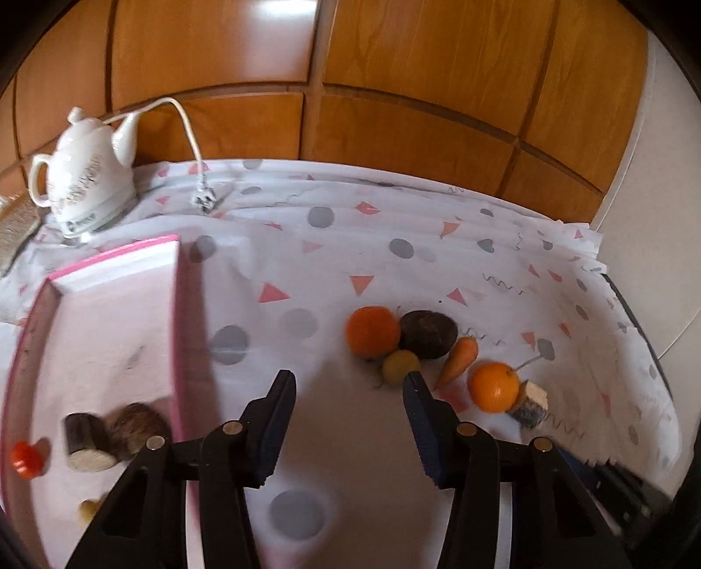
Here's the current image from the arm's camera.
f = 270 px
<question>Tell me the distance from the viewpoint to the pink tray near 172,330. Report lengths in mm. Format: JSON</question>
<answer>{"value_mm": 141}</answer>
<question>Is it the surface at 403,332 or the surface at 456,259 that's farther from the camera? Format: JSON</question>
<answer>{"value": "surface at 456,259"}</answer>
<question>distance camera the surface at 370,379
Report lengths in mm. Format: JSON</question>
<answer>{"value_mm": 179}</answer>
<question>What is the true 3D distance from the surface at 280,487 to the surface at 370,379 in mm? Format: JSON</question>
<answer>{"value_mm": 94}</answer>
